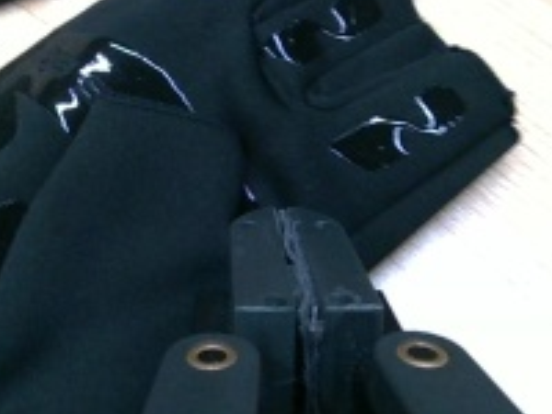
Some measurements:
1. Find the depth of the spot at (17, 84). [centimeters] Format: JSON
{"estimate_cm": 12.9}
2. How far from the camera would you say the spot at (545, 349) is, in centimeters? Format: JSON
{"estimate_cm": 12.6}
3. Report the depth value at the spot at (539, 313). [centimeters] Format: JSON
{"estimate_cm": 12.9}
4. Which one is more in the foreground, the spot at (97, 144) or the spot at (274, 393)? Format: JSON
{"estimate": "spot at (274, 393)"}
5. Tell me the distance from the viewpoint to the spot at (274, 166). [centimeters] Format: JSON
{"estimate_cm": 12.7}
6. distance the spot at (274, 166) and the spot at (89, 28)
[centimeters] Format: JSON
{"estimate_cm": 5.5}
